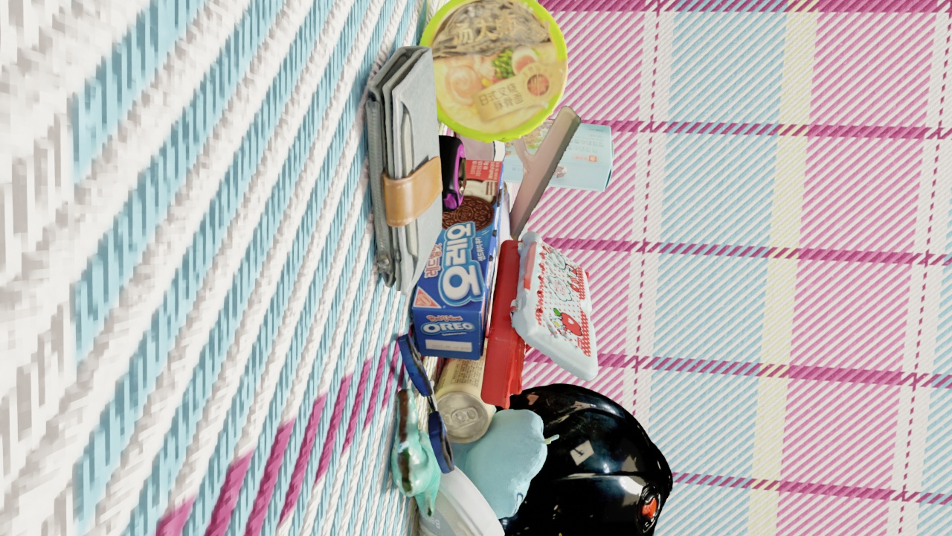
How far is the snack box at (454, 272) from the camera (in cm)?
59.9
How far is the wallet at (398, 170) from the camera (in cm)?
42.5
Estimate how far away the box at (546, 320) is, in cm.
60.9
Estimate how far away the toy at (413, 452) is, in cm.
49.9
